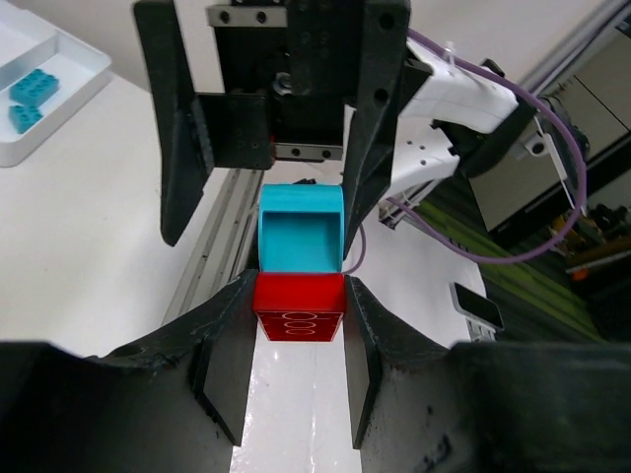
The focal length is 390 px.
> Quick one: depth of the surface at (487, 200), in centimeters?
around 364.2 cm
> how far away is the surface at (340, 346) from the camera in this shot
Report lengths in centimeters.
around 59.1 cm
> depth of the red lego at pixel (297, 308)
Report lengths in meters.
around 0.133 m
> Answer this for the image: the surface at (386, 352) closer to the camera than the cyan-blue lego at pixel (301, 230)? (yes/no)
yes
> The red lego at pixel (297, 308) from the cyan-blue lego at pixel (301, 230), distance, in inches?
around 1.2 in
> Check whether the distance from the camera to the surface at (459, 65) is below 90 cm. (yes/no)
yes
